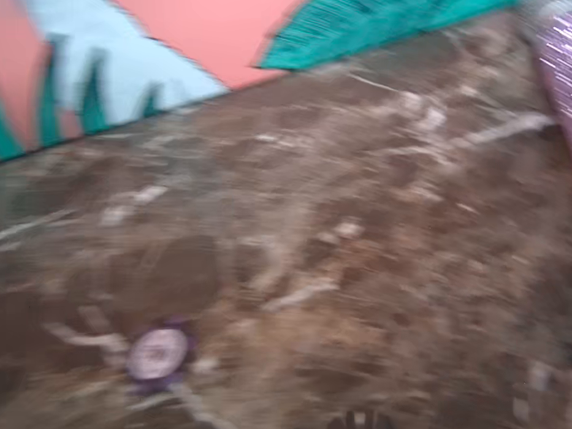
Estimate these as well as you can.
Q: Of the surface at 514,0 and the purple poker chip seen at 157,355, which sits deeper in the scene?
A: surface at 514,0
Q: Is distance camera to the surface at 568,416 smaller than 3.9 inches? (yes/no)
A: no
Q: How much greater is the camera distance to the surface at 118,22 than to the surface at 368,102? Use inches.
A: 2.0
